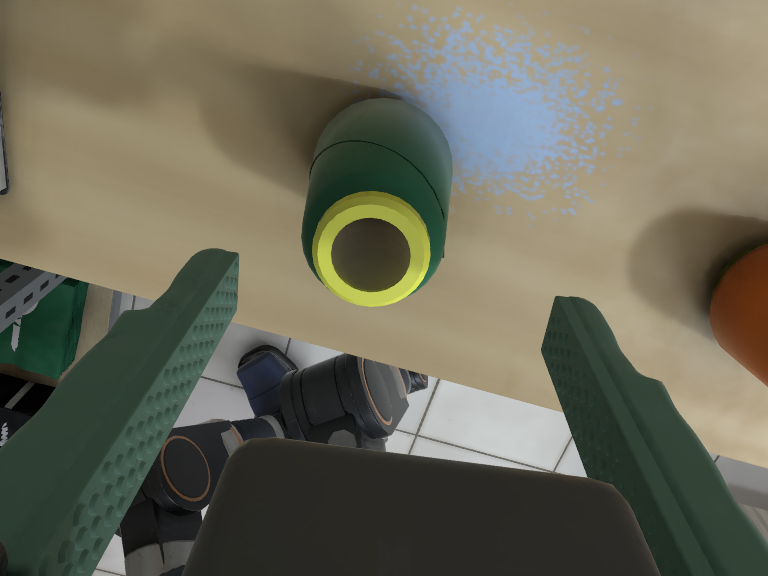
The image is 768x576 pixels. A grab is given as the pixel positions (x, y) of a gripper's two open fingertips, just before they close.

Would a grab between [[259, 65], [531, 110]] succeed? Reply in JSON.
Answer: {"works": false, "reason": "misses"}

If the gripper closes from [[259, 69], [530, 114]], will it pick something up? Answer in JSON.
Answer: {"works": false, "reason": "misses"}

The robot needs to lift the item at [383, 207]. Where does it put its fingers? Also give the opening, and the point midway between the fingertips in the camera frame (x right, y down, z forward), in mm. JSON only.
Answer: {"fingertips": [[279, 187], [478, 225]], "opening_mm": 68, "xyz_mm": [-1, -28, 218]}

